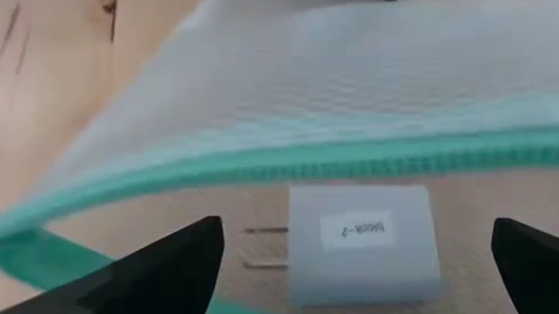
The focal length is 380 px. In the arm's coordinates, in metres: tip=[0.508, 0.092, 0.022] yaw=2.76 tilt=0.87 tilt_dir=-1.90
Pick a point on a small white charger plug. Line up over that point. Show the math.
Small white charger plug: pixel (360, 245)
Going straight down, the gripper lands at: (360, 261)
Error right in the image ≈ 0.000 m
Error up in the image ≈ 0.005 m
Image right, in the arm's axes = (cos(yaw), sin(yaw)) = (cos(2.76), sin(2.76)) = (-0.928, 0.372)
Image up, in the arm's axes = (-sin(yaw), cos(yaw)) = (-0.372, -0.928)
Move = error right × image right + error up × image up = 0.000 × (-0.928, 0.372) + 0.005 × (-0.372, -0.928) = (-0.002, -0.005) m
New position = tip + move = (0.508, 0.092) + (-0.002, -0.005) = (0.506, 0.087) m
Distance to move = √((-0.002)² + (-0.005)²) = 0.005 m
Lined up already (within 0.02 m)? 0.005 < 0.02, so yes
